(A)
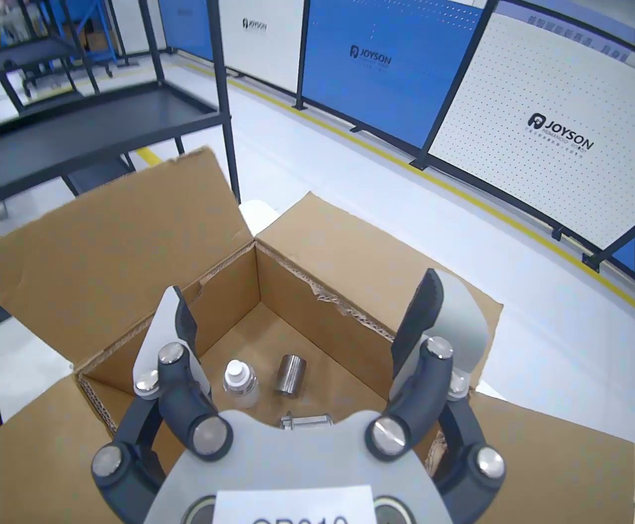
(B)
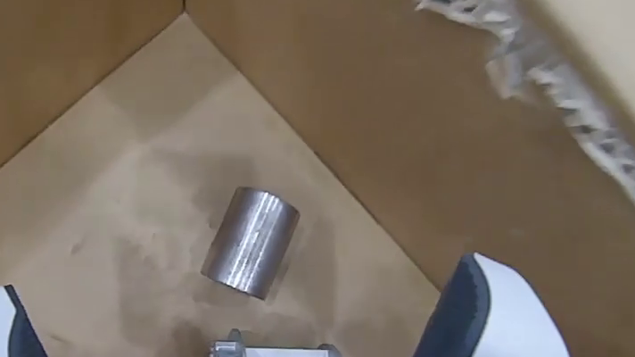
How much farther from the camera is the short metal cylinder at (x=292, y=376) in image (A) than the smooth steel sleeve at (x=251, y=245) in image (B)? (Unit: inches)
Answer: 4.4 inches
